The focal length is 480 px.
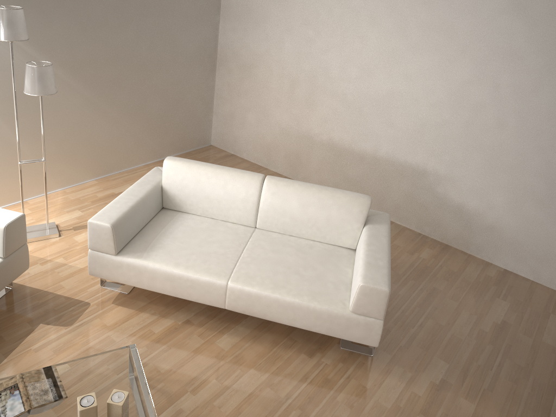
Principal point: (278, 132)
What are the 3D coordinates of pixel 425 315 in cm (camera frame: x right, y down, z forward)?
(99, 123, 321)

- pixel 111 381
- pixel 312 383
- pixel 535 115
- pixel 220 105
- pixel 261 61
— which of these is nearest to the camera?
pixel 111 381

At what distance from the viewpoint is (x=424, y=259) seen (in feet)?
12.6

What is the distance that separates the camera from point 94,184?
14.5 ft

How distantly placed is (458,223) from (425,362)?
1.50m

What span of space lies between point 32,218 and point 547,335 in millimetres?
3835

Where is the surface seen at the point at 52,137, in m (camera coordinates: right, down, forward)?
(-1.91, 0.04, 4.04)

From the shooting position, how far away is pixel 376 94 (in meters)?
4.25

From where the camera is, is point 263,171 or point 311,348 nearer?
point 311,348

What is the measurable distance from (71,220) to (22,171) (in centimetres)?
60

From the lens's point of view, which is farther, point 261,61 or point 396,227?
point 261,61

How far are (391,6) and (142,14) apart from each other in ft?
7.36

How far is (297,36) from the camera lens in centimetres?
464

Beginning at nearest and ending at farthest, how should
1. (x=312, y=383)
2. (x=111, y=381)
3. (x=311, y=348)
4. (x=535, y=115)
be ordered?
(x=111, y=381), (x=312, y=383), (x=311, y=348), (x=535, y=115)

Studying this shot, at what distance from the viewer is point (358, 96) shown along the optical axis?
172 inches

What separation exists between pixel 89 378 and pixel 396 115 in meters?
3.04

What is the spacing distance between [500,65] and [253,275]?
2397 millimetres

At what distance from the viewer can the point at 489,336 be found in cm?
308

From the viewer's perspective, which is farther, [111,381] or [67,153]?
[67,153]

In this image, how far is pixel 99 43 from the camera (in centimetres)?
413

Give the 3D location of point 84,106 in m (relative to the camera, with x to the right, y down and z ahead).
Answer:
(-1.71, -0.23, 4.20)

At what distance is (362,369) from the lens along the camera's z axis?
2702 mm

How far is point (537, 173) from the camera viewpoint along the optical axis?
357 centimetres
